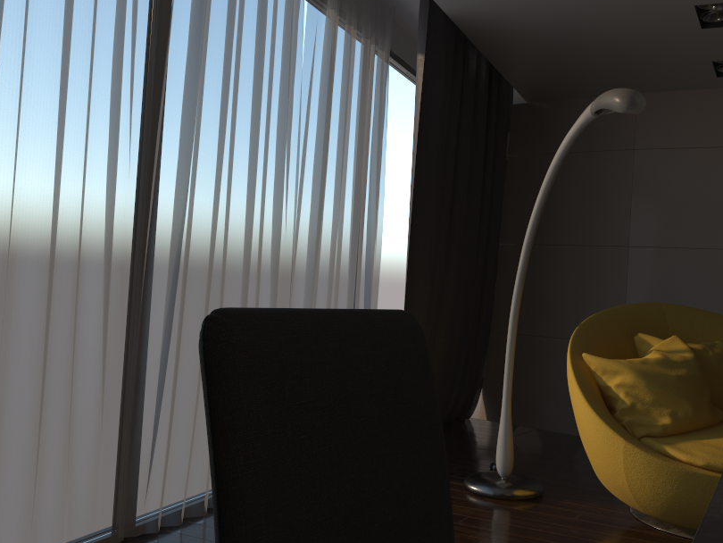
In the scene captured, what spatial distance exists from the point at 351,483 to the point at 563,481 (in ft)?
12.4

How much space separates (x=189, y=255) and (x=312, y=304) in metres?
0.94

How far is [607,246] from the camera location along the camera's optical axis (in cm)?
557

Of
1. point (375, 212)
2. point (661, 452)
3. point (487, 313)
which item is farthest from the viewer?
point (487, 313)

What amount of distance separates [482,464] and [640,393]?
1369 millimetres

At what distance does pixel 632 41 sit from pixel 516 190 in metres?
1.81

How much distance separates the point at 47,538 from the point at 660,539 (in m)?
2.36

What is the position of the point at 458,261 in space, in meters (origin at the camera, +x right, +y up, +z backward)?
(0.63, 0.07, -5.08)

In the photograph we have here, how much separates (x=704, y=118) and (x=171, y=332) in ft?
13.1

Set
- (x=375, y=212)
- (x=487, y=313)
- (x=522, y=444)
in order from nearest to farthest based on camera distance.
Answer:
(x=375, y=212) → (x=522, y=444) → (x=487, y=313)

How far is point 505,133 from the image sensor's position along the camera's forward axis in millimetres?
5822

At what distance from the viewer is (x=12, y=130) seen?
2.35 metres

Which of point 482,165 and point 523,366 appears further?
point 523,366

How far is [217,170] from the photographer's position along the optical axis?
3221mm

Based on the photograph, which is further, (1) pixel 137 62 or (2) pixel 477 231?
(2) pixel 477 231

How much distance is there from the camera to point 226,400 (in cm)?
60

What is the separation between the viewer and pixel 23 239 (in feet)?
8.01

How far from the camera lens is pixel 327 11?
406 cm

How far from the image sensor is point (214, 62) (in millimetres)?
3235

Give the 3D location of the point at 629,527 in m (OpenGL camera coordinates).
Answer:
(1.19, -1.13, -3.39)

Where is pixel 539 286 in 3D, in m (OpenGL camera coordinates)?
(1.36, -0.11, -5.88)

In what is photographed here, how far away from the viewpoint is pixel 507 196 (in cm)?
610

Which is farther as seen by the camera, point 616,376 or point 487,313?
point 487,313
